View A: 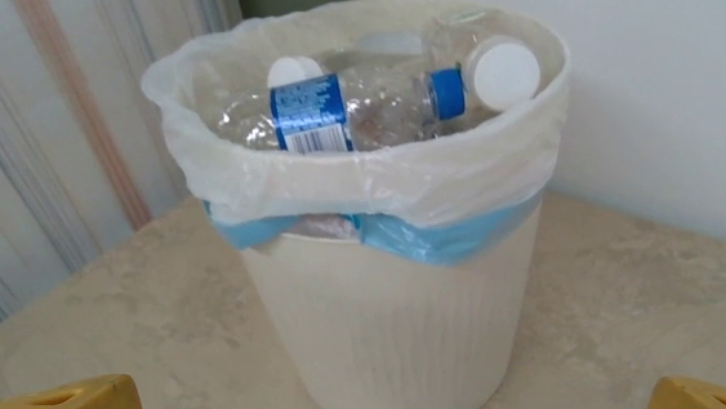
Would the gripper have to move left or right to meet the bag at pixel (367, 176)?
Left.

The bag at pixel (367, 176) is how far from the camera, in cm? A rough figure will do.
24 centimetres.

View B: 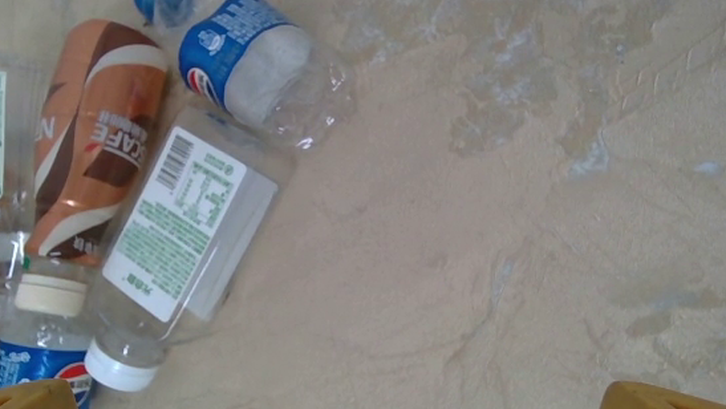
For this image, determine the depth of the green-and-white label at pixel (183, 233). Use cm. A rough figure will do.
27 centimetres.

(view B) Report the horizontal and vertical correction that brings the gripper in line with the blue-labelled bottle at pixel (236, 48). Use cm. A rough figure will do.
Left by 5 centimetres, up by 3 centimetres.

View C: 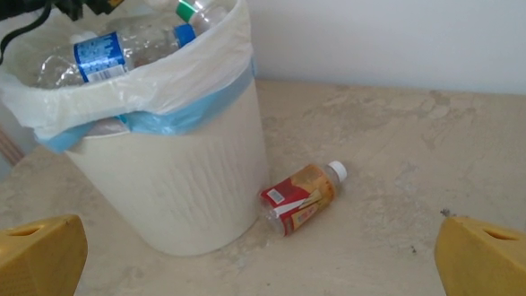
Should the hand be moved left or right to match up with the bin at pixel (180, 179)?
Left.

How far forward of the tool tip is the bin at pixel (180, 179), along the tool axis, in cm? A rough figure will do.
23 centimetres.

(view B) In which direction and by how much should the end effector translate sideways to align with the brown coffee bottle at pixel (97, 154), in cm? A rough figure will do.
Left by 13 centimetres.

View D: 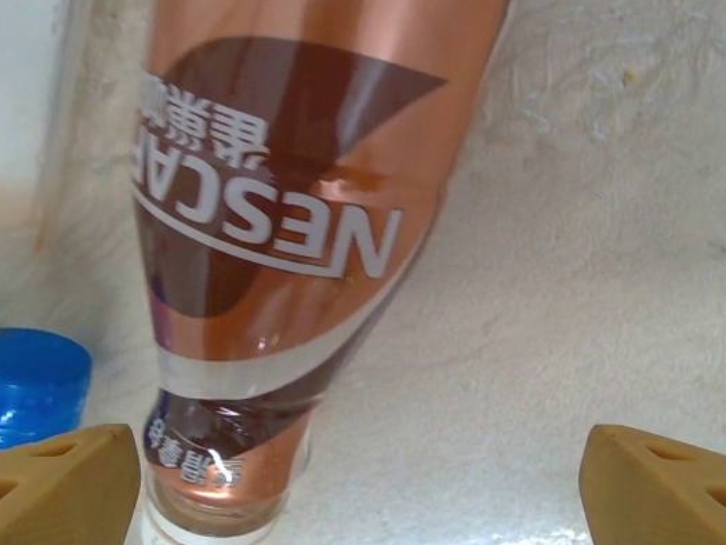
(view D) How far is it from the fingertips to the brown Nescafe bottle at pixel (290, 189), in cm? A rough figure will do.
5 centimetres.

